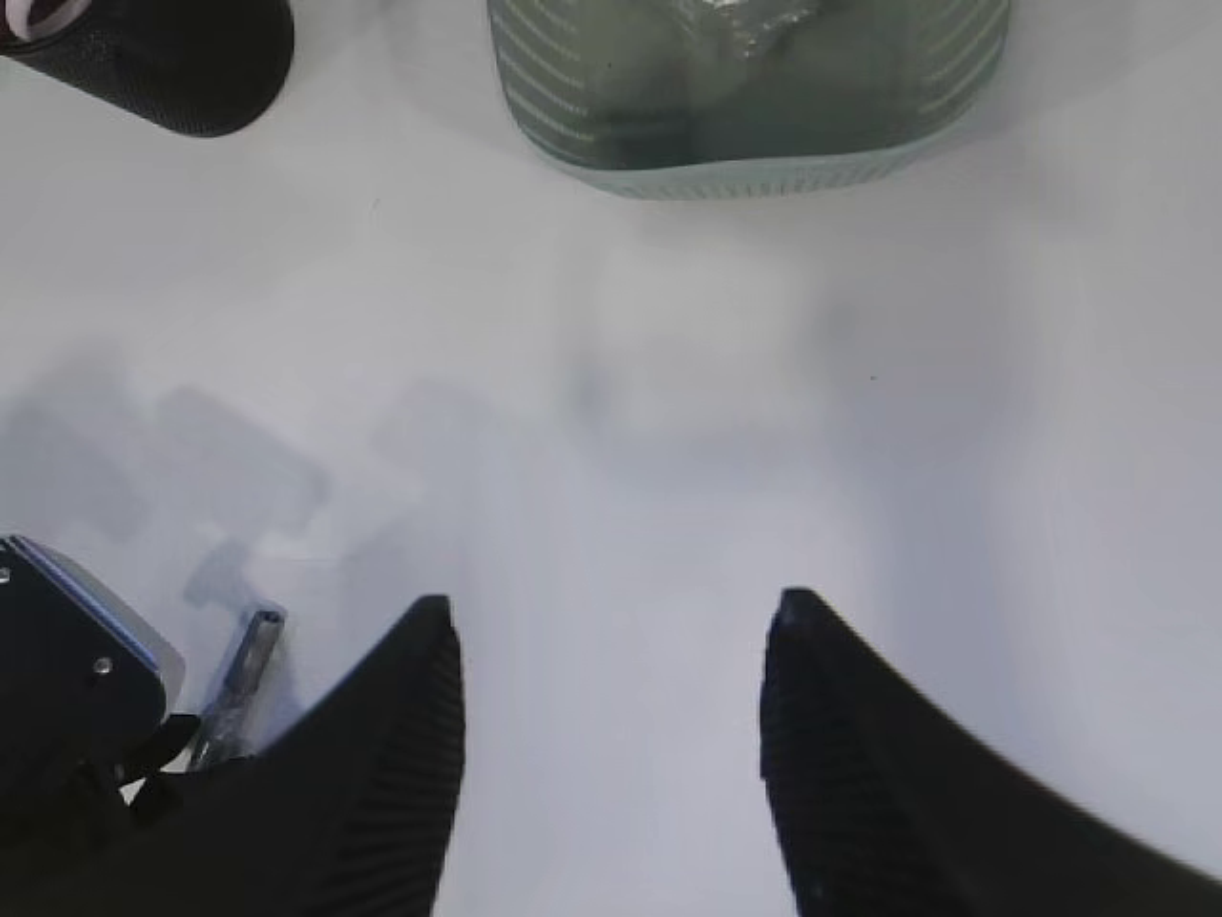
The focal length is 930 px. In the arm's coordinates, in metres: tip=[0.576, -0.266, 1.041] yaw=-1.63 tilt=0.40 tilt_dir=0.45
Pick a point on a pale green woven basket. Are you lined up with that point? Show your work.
Pale green woven basket: pixel (646, 115)
Where the gripper would land: (722, 436)
Error right in the picture ≈ -0.030 m
Error up in the picture ≈ 0.124 m
Picture right, in the arm's axes = (cos(yaw), sin(yaw)) = (cos(-1.63), sin(-1.63)) = (-0.059, -0.998)
Picture up, in the arm's axes = (-sin(yaw), cos(yaw)) = (0.998, -0.059)
Move = error right × picture right + error up × picture up = -0.030 × (-0.059, -0.998) + 0.124 × (0.998, -0.059) = (0.126, 0.023) m
Target = tip + move = (0.576, -0.266) + (0.126, 0.023) = (0.702, -0.243) m
Length of the move = √(0.126² + 0.023²) = 0.128 m
Lined up (within 0.02 m)? 0.128 ≥ 0.02, so no
